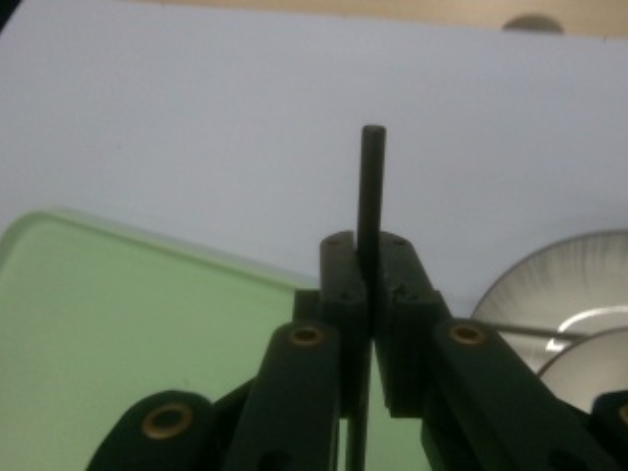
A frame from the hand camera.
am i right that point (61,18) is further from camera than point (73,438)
yes
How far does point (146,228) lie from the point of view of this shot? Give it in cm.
34 cm
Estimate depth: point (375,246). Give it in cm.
10 cm
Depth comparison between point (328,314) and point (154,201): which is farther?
point (154,201)
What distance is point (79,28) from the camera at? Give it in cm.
47 cm
